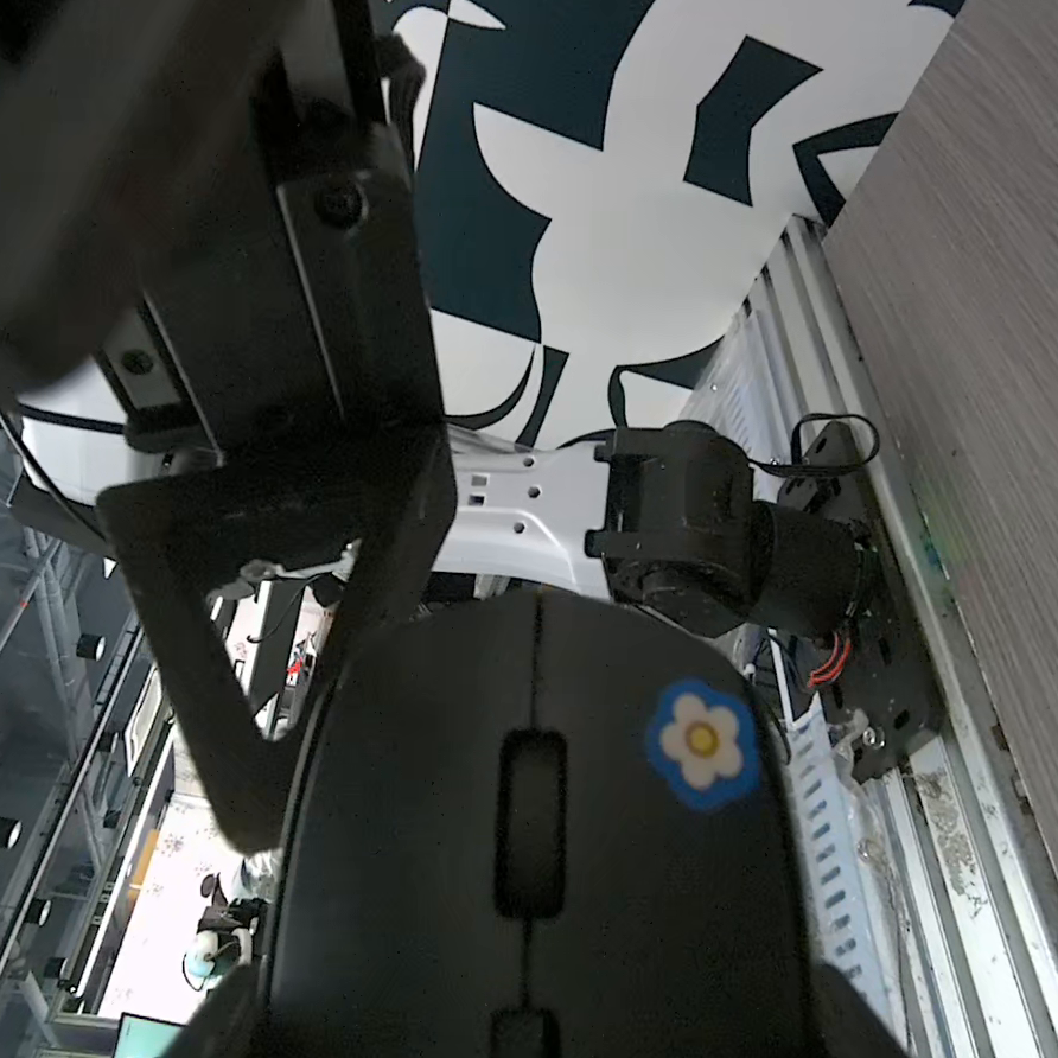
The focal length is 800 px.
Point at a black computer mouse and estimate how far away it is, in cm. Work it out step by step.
Position in the image: (534, 918)
Edges: (275, 920), (804, 921)
Span in the image = √((804 − 275)² + (921 − 920)²) = 529 px
Real span ≈ 5.4 cm
Distance from the camera = focal length × real span / span in the image = 800 × 5.4 / 529 = 8.2 cm
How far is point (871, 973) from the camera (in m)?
0.367
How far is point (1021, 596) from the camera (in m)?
0.335
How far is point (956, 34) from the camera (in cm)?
47.4
